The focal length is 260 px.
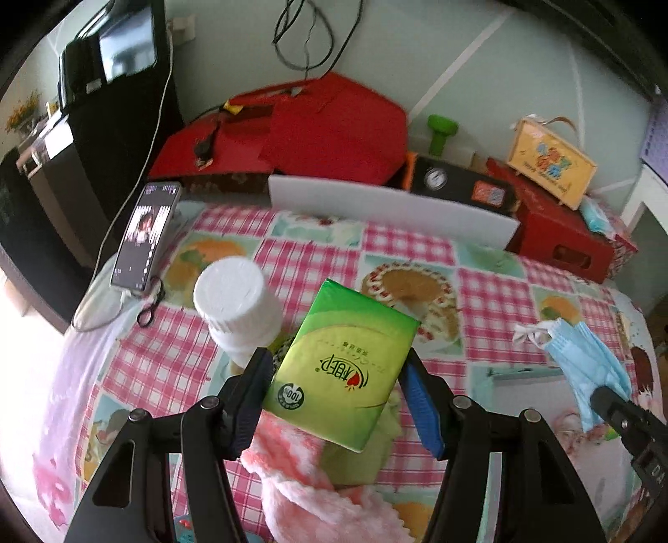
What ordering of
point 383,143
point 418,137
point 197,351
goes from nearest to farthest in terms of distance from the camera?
point 197,351
point 383,143
point 418,137

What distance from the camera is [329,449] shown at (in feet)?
0.534

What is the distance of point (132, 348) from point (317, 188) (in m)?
0.325

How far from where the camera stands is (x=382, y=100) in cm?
42.6

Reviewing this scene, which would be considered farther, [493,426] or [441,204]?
[441,204]

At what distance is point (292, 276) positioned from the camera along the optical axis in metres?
0.279

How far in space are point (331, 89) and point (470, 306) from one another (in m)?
0.447

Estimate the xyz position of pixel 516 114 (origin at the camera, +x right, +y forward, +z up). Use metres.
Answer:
(0.440, 0.387, 0.414)

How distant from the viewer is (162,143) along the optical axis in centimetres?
41.2

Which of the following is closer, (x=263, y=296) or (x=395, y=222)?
(x=263, y=296)

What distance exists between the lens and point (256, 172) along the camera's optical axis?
37.4 centimetres

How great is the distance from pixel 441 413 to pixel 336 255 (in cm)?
24.2

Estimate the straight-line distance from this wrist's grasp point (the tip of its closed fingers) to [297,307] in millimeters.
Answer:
134

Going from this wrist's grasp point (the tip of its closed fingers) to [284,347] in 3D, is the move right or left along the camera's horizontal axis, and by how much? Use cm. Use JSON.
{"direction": "left", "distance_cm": 3.8}

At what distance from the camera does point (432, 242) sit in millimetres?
316

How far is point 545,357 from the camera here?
21.8 centimetres

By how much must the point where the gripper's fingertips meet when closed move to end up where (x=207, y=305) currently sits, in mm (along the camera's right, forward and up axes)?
(-75, 11, 24)

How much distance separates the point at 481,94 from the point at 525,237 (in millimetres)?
354

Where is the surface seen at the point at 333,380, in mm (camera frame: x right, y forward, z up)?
(0, 92, -35)

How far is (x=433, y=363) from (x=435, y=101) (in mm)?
563

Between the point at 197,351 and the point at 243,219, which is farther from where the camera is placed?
the point at 243,219

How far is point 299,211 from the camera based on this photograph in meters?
0.391

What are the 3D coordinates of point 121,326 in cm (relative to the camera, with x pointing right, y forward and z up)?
(-25.3, 22.7, -4.7)

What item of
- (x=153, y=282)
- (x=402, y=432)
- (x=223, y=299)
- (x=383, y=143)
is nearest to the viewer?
(x=223, y=299)

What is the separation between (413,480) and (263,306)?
181 mm

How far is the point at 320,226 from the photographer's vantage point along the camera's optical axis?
327mm

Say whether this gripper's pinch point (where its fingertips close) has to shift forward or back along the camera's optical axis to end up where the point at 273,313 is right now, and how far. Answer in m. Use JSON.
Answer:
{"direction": "forward", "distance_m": 0.041}
